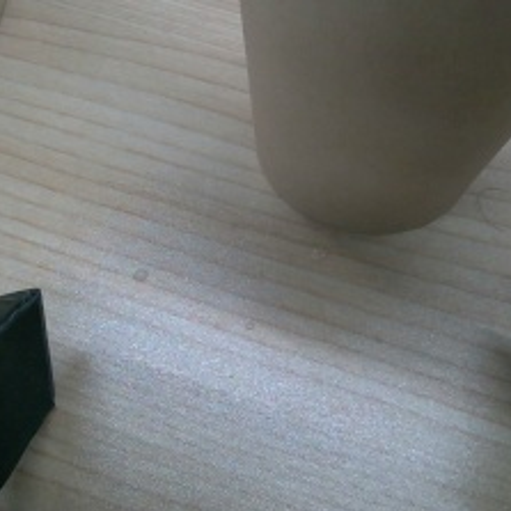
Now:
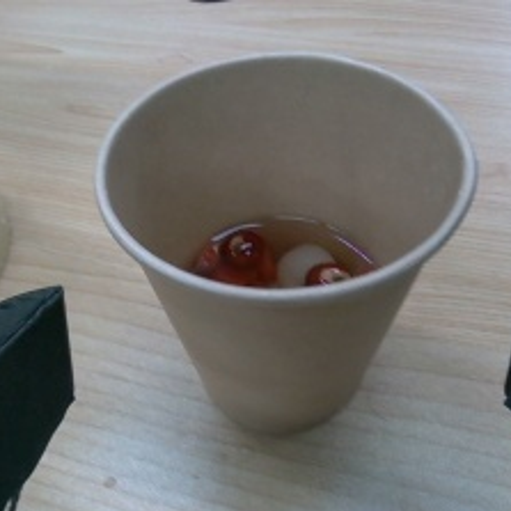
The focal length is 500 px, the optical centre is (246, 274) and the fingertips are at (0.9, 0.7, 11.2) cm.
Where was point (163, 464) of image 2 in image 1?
[211, 258]
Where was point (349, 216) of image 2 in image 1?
out of view
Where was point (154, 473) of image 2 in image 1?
[199, 268]
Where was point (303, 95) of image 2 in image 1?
out of view
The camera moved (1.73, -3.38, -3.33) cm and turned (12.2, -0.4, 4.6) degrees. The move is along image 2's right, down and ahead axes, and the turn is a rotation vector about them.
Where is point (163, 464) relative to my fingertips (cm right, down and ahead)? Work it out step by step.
In image 1: (211, 258)
Lens distortion: small
With the camera's turn undone = (211, 258) rotated by (-12.2, 0.4, -4.6) degrees = (217, 368)
Parallax in y = 368 - 464 = -96 px
Pixels from centre = 368 - 274 = 94 px
Depth = (focal length * move down - pixels from centre * move ahead) / parallax = (500 * (-3.38) - 94 * (-3.33)) / (-96) = (-1690 - (-313.02)) / (-96) = -1376.98 / (-96) = 14.3 cm
Right of the camera = (x - centre x) * depth / focal length = (163 - 246) * 14.3 / 500 = -2.4 cm
Down from the camera = (y - centre y) * depth / focal length = (464 - 274) * 14.3 / 500 = 5.4 cm
Offset = (right, down, depth) - fingertips = (-2.4, 5.4, 14.3) - (0.9, 0.7, 11.2) = (-3.3, 4.7, 3.1) cm
Would closing now pinch that exact spot? no
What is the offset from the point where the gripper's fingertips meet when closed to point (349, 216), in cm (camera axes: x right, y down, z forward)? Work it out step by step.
In image 1: out of view, so can't triangulate
Estimated depth: about 14.4 cm
Right of the camera = (x - centre x) * depth / focal length = (349 - 246) * 14.4 / 500 = 3.0 cm
Down from the camera = (y - centre y) * depth / focal length = (216 - 274) * 14.4 / 500 = -1.7 cm
Offset = (right, down, depth) - fingertips = (3.0, -1.7, 14.4) - (0.9, 0.7, 11.2) = (2.1, -2.4, 3.2) cm
Would closing now pinch that exact spot? no
